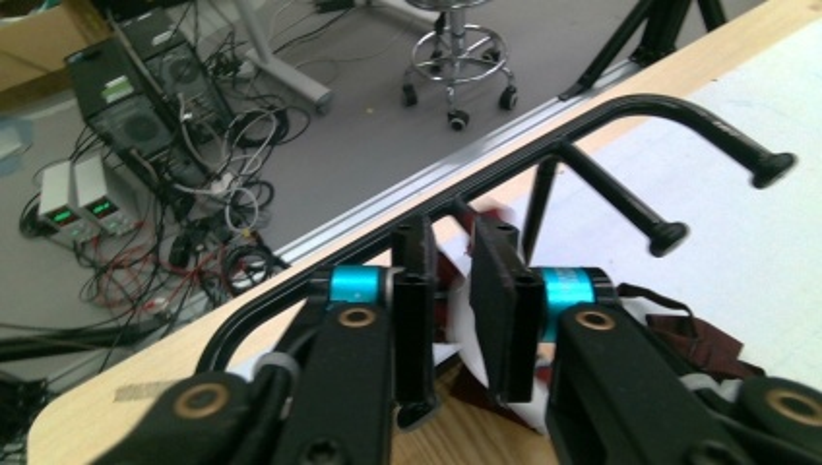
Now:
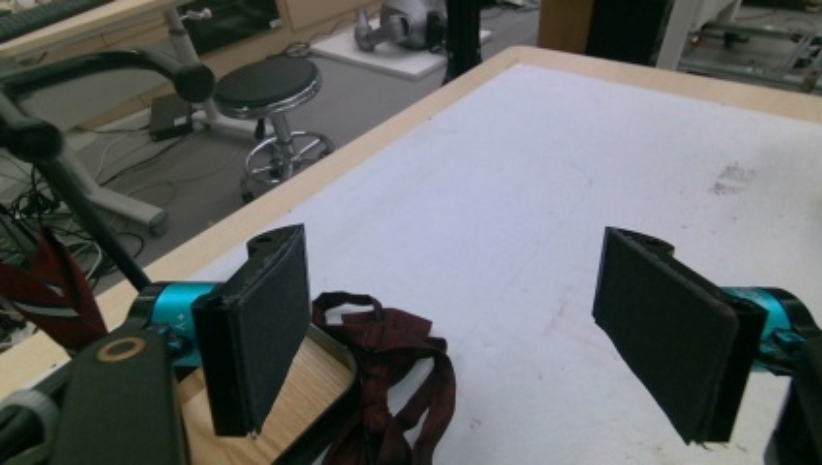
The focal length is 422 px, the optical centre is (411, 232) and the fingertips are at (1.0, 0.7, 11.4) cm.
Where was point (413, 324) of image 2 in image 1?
[723, 341]
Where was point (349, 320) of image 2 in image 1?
[653, 322]
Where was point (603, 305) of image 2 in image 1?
out of view
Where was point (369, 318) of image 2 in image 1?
[680, 326]
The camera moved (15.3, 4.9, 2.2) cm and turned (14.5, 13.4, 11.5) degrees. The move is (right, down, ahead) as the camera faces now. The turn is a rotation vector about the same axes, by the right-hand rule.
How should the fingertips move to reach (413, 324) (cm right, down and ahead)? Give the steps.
Same point in image 1: (723, 341)
Lens distortion: small
With the camera's turn undone = (723, 341) rotated by (-14.5, -13.4, -11.5) degrees = (632, 386)
Parallax in x = 632 - 413 = 219 px
Pixels from centre = 632 - 411 = 221 px
Depth = (focal length * move right - pixels from centre * move ahead) / parallax = (422 * 15.3 - 221 * 2.2) / 219 = (6456.6 - 486.2) / 219 = 5970.4 / 219 = 27.3 cm
Right of the camera = (x - centre x) * depth / focal length = (413 - 411) * 27.3 / 422 = 0.1 cm
Down from the camera = (y - centre y) * depth / focal length = (324 - 232) * 27.3 / 422 = 6.0 cm
Offset = (right, down, depth) - fingertips = (0.1, 6.0, 27.3) - (1.0, 0.7, 11.4) = (-0.9, 5.3, 15.9) cm
If I closed now, would that point be between the fingertips? no
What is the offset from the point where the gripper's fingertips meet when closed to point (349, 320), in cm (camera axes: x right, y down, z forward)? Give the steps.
Same point in image 1: (653, 322)
Lens distortion: small
With the camera's turn undone = (653, 322) rotated by (-14.5, -13.4, -11.5) degrees = (570, 385)
Parallax in x = 570 - 349 = 221 px
Pixels from centre = 570 - 411 = 159 px
Depth = (focal length * move right - pixels from centre * move ahead) / parallax = (422 * 15.3 - 159 * 2.2) / 221 = (6456.6 - 349.8) / 221 = 6106.8 / 221 = 27.6 cm
Right of the camera = (x - centre x) * depth / focal length = (349 - 411) * 27.6 / 422 = -4.1 cm
Down from the camera = (y - centre y) * depth / focal length = (320 - 232) * 27.6 / 422 = 5.8 cm
Offset = (right, down, depth) - fingertips = (-4.1, 5.8, 27.6) - (1.0, 0.7, 11.4) = (-5.1, 5.1, 16.2) cm
If I closed now, would that point be between the fingertips? no
